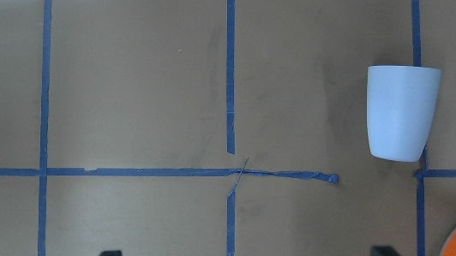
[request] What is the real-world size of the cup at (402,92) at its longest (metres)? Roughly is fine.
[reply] about 0.11 m
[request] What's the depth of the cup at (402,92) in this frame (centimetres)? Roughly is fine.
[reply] about 44 cm
